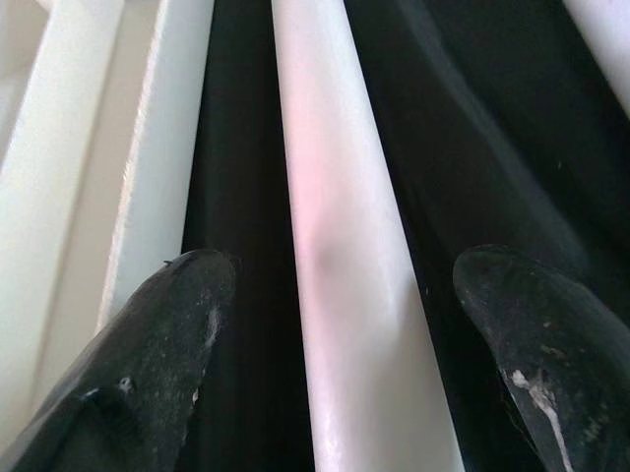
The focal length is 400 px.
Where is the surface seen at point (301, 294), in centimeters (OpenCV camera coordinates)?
(-0.4, 1.8, 11.4)

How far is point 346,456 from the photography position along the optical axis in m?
0.090

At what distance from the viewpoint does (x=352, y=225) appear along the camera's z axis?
0.113 metres

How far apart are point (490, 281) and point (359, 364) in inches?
1.40

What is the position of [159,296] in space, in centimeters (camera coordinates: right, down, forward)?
(-2.8, 1.2, 7.3)

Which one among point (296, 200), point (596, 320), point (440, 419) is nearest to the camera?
point (596, 320)

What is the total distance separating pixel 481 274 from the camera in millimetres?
90

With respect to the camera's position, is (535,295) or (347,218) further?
(347,218)

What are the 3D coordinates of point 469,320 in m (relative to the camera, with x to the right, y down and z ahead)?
(0.044, 0.025, 0.113)

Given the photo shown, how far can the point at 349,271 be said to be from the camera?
104 millimetres

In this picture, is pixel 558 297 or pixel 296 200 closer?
pixel 558 297

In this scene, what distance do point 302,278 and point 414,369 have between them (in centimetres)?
3.9

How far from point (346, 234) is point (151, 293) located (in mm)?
55

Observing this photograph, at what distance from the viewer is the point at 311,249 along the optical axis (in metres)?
0.114

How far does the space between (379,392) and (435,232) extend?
0.186ft

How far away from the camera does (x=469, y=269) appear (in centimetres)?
9.6

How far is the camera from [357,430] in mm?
92

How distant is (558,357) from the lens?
0.205 feet

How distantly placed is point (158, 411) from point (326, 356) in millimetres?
45

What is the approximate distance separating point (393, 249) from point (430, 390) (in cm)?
3.6

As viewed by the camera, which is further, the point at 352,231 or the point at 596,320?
the point at 352,231

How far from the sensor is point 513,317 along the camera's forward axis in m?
0.075

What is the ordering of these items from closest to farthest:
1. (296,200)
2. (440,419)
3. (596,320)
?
(596,320)
(440,419)
(296,200)
